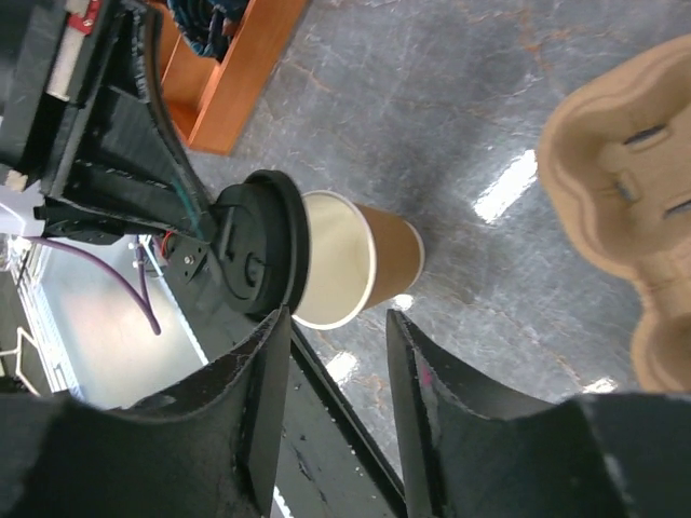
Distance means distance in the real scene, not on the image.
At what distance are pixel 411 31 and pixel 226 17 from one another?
0.527 ft

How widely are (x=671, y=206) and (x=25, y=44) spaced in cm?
31.6

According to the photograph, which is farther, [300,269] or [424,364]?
[300,269]

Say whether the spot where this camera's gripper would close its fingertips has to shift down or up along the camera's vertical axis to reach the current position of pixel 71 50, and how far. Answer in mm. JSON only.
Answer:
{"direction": "up", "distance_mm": 106}

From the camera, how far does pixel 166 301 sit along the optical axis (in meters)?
0.550

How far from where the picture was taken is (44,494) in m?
0.031

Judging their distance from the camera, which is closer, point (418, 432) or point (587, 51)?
point (418, 432)

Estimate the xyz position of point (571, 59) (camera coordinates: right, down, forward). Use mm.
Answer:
(142, -124, 259)

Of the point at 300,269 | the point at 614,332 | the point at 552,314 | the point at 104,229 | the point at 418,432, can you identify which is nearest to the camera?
the point at 418,432

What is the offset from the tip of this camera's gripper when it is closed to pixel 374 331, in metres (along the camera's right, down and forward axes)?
(0.028, 0.040, 0.207)

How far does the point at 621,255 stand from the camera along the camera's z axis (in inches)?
8.50

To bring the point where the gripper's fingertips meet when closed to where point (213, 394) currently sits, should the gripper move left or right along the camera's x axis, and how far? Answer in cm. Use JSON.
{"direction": "left", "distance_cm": 2.2}

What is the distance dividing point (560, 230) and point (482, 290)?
0.215 feet

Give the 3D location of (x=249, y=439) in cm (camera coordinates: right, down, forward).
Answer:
(-1.8, 3.4, 8.0)

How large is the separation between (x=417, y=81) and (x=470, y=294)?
0.167m

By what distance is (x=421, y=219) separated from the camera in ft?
1.067

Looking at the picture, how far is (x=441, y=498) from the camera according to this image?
7.0 centimetres

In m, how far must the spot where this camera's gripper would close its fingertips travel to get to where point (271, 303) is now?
0.073

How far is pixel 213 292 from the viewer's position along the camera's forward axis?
486 millimetres

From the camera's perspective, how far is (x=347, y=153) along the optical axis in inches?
14.44

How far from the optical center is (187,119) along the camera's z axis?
0.468m

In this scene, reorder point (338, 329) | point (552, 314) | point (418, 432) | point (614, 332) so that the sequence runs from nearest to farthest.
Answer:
point (418, 432) < point (614, 332) < point (552, 314) < point (338, 329)

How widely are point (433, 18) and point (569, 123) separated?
0.151 m

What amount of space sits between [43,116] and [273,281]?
0.125 metres

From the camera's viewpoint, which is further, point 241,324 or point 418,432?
point 241,324

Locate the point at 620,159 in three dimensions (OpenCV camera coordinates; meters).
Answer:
(0.160, -0.058, 0.242)

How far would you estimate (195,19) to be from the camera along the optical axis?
0.380 meters
